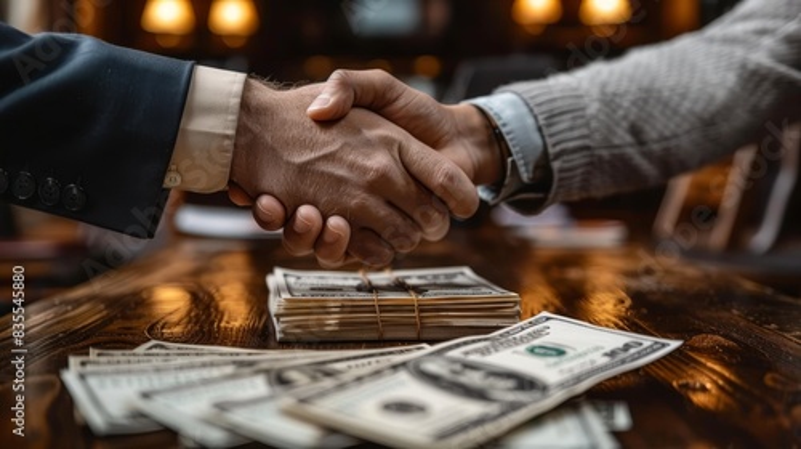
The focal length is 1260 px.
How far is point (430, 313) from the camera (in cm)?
71.3
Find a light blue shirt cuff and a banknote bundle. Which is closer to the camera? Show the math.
Light blue shirt cuff: pixel (515, 138), depth ≈ 95.8 cm
Banknote bundle: pixel (386, 305), depth ≈ 71.3 cm
Depths: 71.3 < 95.8
Answer: banknote bundle
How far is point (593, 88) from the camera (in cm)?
101.8
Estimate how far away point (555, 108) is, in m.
0.985
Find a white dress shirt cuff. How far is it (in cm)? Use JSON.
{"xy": [207, 132], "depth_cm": 81.6}
